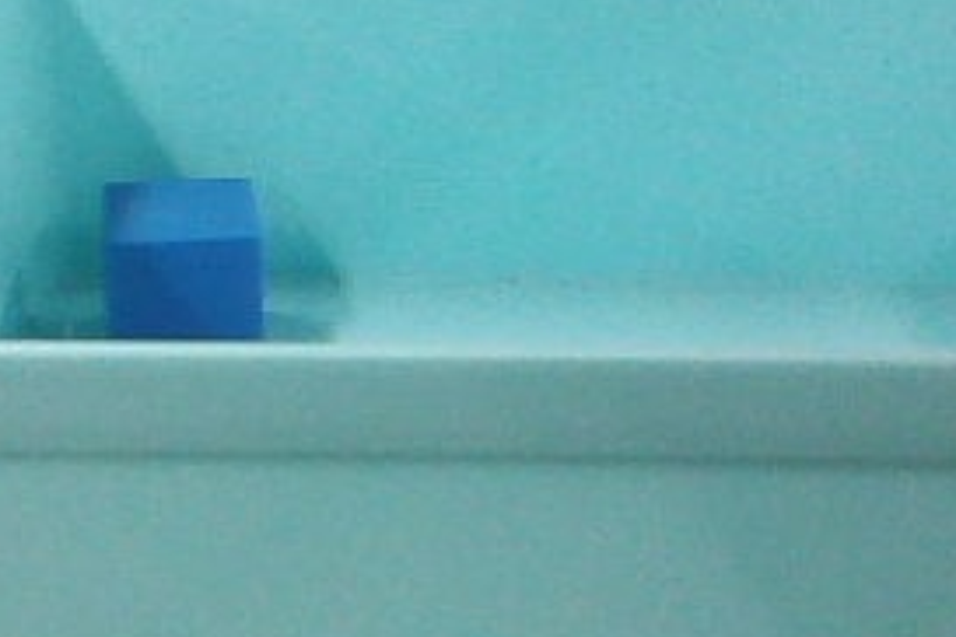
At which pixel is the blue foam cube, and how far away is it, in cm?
(187, 257), 37.6 cm
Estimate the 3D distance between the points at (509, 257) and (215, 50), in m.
0.090
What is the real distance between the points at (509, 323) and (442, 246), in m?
0.029
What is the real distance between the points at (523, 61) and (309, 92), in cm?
5.2
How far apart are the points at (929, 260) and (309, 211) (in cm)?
15.5
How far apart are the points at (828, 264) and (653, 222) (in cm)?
4.6
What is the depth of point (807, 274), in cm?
43.0
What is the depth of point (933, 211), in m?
0.426
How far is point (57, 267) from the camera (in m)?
0.434
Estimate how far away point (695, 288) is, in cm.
42.9
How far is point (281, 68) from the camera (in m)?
0.419
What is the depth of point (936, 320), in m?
0.418
